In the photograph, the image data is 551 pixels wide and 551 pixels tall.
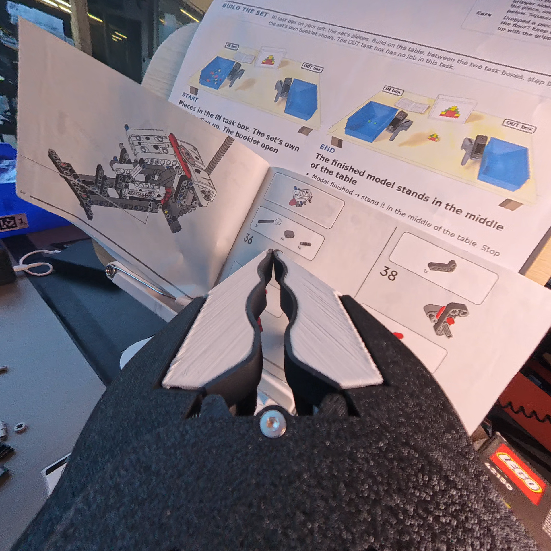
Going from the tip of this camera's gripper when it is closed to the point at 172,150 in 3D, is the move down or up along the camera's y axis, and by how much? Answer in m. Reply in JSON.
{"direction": "up", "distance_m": 0.077}

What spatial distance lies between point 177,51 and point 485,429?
0.44m

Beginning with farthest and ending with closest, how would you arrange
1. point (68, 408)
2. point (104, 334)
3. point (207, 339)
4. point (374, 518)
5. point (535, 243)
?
1. point (104, 334)
2. point (68, 408)
3. point (535, 243)
4. point (207, 339)
5. point (374, 518)

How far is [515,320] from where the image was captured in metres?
0.13

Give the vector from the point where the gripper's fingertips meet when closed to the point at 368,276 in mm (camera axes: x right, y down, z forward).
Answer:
(59, 15, -7)

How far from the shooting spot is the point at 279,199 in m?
0.16

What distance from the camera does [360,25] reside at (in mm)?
162

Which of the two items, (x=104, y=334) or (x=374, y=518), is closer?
(x=374, y=518)

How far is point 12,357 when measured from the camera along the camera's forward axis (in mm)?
269

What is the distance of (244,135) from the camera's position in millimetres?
179

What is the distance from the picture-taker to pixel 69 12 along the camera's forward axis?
3773 millimetres

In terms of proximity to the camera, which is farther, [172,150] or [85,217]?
[85,217]

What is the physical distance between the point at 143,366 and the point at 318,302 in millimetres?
64

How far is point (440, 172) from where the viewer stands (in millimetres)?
141

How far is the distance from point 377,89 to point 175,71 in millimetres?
173

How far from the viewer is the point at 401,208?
5.71 inches

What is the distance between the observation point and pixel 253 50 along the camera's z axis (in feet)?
0.59

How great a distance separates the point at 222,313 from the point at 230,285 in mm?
17

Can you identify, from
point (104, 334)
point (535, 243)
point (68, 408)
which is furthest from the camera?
point (104, 334)

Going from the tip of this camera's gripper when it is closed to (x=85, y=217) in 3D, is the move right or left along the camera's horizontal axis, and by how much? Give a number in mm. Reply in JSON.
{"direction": "left", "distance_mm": 164}

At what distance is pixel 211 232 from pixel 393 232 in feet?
0.41

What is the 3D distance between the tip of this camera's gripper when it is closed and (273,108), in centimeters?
11.2

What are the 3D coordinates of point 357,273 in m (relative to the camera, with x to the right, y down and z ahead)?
(0.052, -0.002, 0.147)

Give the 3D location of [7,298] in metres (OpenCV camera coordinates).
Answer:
(-0.376, 0.032, 0.324)

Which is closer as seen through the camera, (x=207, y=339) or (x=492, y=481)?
(x=207, y=339)

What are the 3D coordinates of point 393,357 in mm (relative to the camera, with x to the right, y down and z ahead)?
(37, 25, 72)

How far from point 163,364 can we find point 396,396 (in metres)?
0.07
